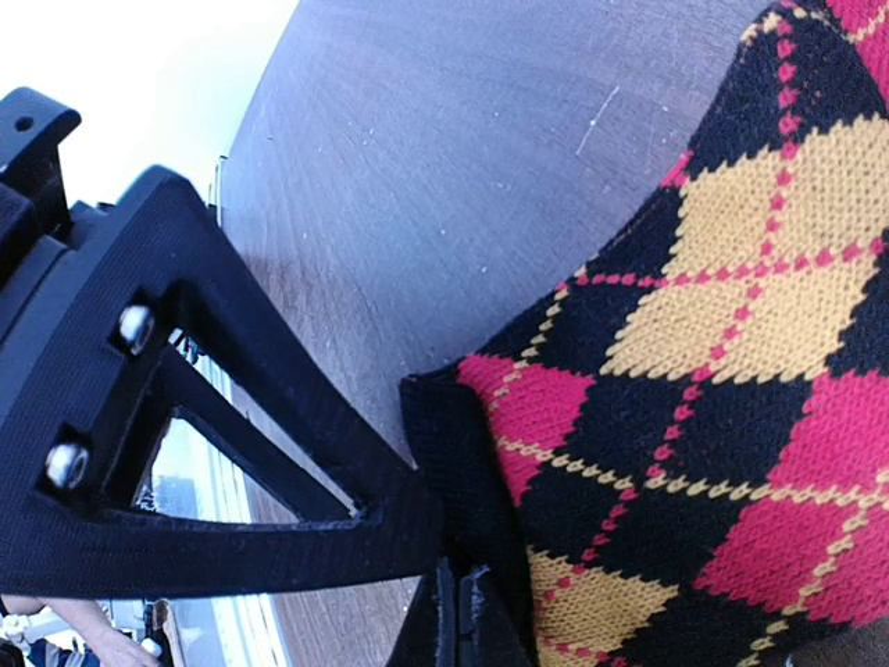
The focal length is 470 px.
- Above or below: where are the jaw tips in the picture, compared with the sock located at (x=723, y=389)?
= below
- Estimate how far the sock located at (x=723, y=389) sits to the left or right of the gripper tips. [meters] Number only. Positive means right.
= 0.037
